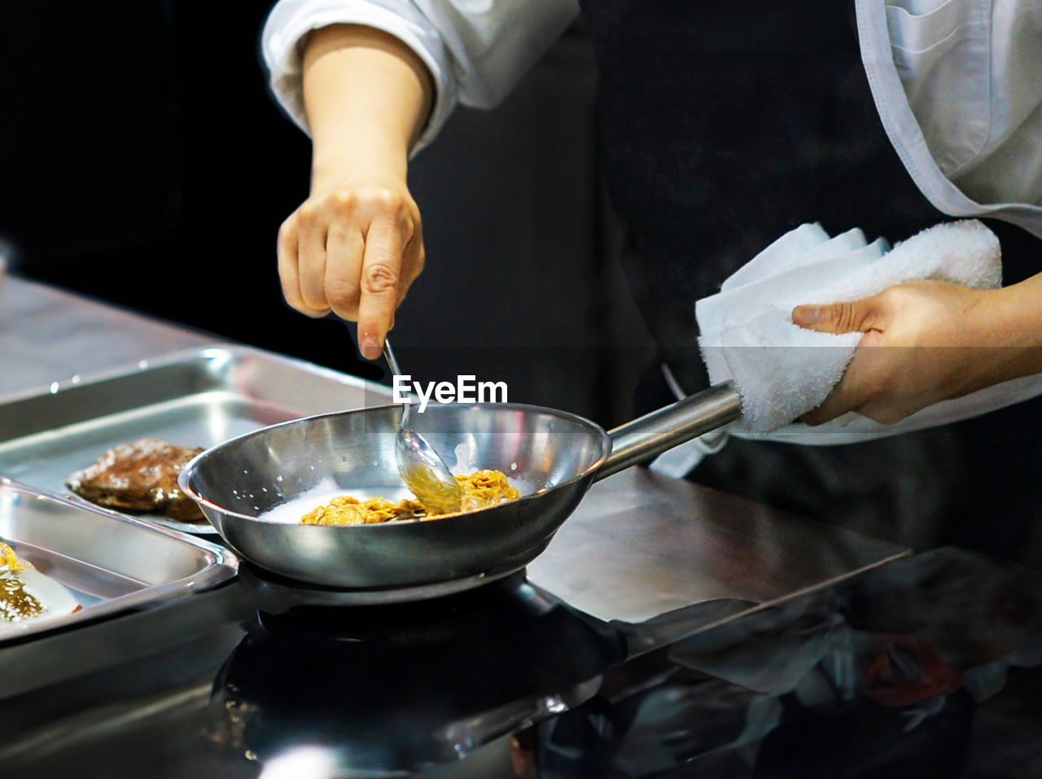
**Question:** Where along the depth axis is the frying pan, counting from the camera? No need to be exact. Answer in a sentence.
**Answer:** The z-distance from the camera to the frying pan is 1144 millimeters.

